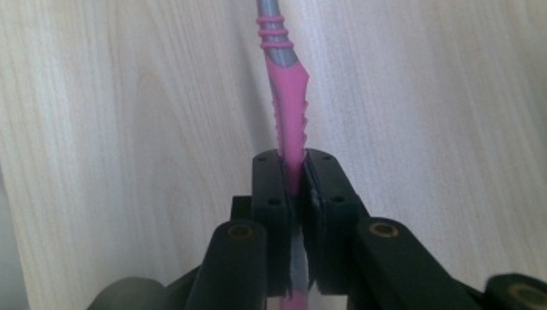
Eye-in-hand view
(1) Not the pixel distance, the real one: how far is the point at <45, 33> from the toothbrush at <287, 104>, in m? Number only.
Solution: 0.119
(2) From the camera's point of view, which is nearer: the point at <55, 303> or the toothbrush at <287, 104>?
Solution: toothbrush at <287, 104>
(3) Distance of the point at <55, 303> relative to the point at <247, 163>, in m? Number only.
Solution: 0.104
